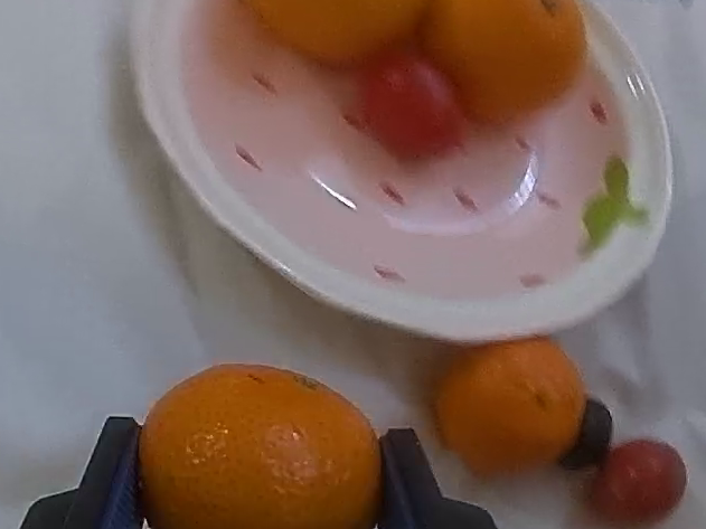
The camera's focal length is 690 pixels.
1. Does the loose orange at x=512, y=406 sit sideways between the mandarin at x=261, y=490 and the image's left edge?
No.
2. Turn the picture a full 360 degrees. Is the mandarin at x=261, y=490 now to the left or right of the small dark fruit at x=591, y=434?
Left.
3. When painting this scene from back to front, would the small dark fruit at x=591, y=434 be painted after the mandarin at x=261, y=490?
No.
